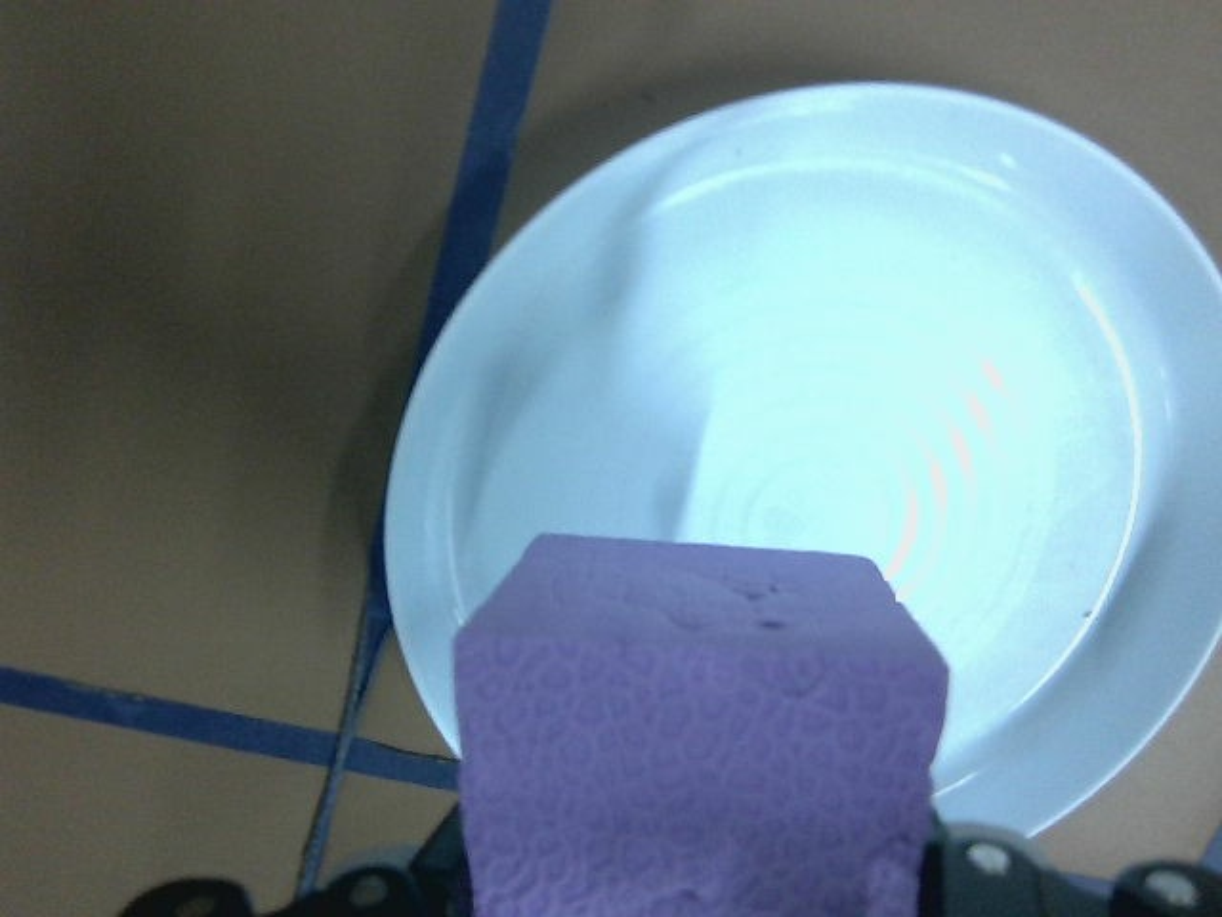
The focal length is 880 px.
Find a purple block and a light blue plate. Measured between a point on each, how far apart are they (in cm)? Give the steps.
Purple block: pixel (701, 726), depth ~ 11.1 cm
Light blue plate: pixel (898, 325), depth ~ 19.6 cm
Gap in the image plane ~ 8.1 cm
Depth gap = 19.6 - 11.1 = 8.5 cm
Distance = sqrt(gap in the image plane**2 + depth gap**2) = sqrt(8.1**2 + 8.5**2) = 11.7 cm
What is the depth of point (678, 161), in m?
0.176
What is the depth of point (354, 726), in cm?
22.0
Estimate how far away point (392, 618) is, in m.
0.214
